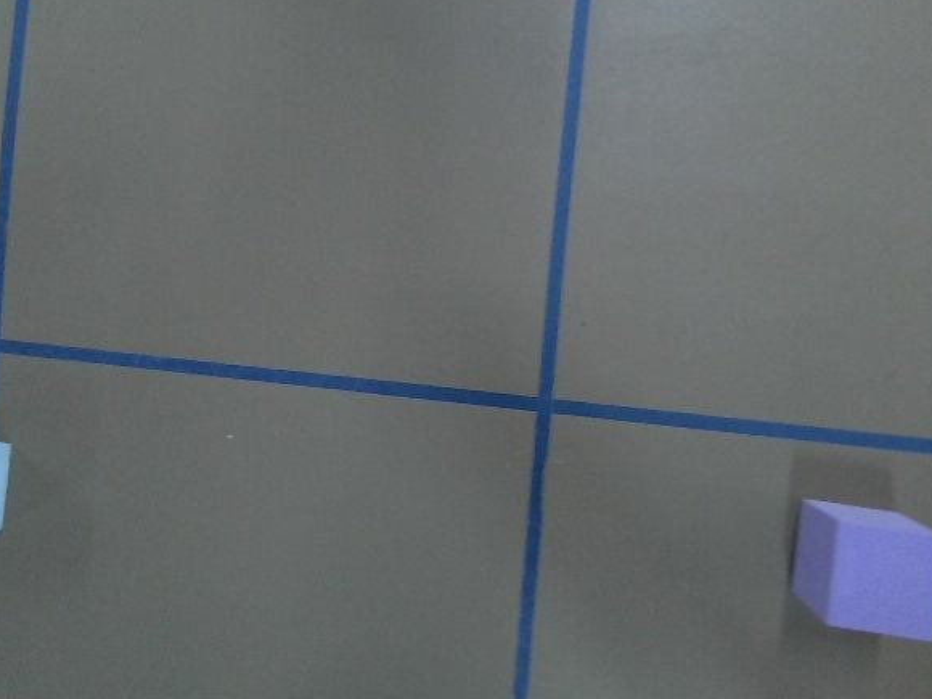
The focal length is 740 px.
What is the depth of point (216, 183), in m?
0.517
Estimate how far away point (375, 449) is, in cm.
50.5
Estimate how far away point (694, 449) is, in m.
0.488
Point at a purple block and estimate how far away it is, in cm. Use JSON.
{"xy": [870, 568], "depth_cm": 42.0}
